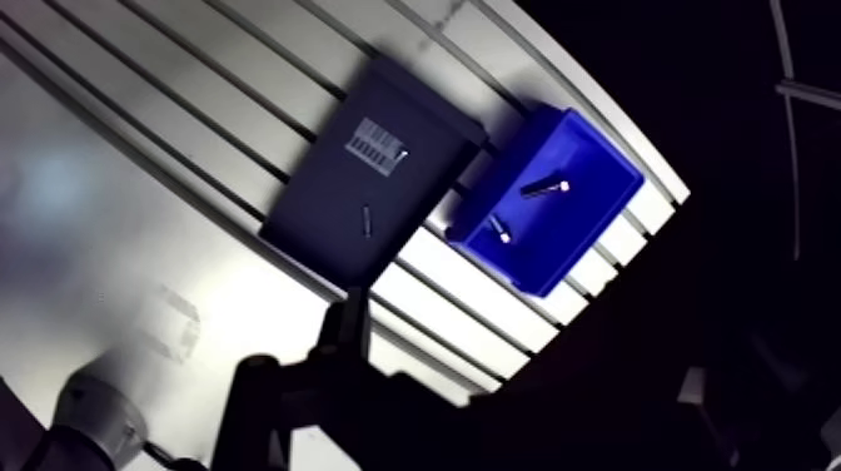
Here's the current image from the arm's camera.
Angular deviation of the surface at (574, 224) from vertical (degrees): 5 degrees
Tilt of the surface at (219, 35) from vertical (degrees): 90 degrees
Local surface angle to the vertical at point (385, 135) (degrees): 88 degrees
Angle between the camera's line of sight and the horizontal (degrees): 68 degrees
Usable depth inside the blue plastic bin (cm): 7.3 cm
